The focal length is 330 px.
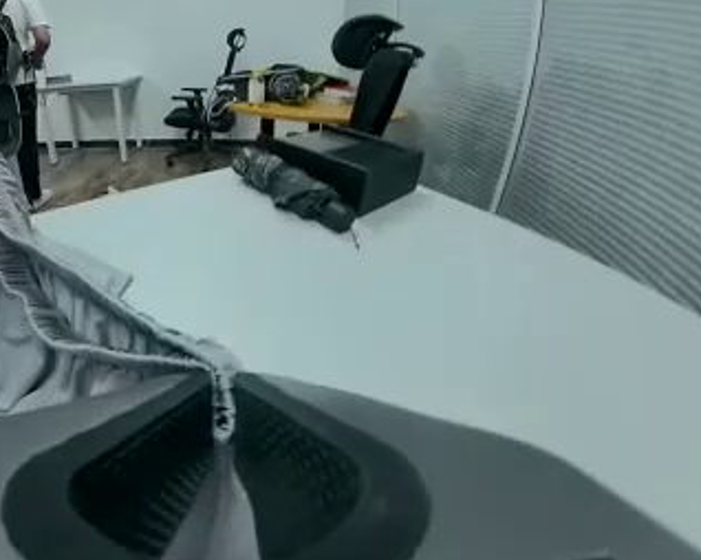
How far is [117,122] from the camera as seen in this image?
2035mm

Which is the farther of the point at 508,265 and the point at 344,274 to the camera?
the point at 508,265

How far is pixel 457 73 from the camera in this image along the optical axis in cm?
123.1

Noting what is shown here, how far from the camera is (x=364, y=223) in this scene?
1.652ft

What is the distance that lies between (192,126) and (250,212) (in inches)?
92.29

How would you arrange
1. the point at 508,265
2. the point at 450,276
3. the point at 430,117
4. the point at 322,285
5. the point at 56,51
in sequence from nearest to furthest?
the point at 322,285
the point at 450,276
the point at 508,265
the point at 430,117
the point at 56,51

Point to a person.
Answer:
(36, 14)

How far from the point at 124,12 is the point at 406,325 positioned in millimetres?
3210

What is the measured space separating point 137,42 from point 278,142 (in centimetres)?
275.4

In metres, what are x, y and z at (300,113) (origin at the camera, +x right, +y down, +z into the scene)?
(-0.171, -0.665, 1.231)

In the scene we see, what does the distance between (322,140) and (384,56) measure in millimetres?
379

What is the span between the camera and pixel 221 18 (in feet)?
6.762

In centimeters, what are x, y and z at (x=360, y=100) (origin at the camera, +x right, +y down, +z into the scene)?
(4.6, -44.1, 77.6)

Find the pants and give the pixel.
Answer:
[1,303]

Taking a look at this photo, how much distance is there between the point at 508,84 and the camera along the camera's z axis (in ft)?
3.288

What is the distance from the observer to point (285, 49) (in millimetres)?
2375

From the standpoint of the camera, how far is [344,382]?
0.898 feet

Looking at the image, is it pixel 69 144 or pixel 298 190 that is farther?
pixel 69 144

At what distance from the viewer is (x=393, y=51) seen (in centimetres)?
77.1
